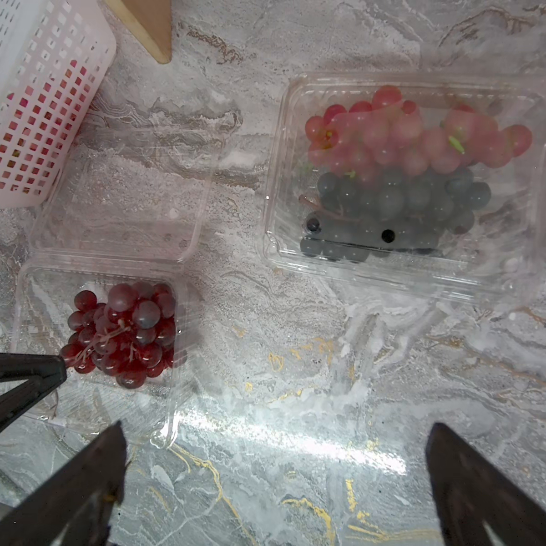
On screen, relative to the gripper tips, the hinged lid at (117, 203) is higher.
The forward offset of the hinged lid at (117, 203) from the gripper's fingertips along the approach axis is 0.255 m.
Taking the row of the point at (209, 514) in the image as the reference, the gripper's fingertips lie above it.
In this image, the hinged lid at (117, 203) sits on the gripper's left.
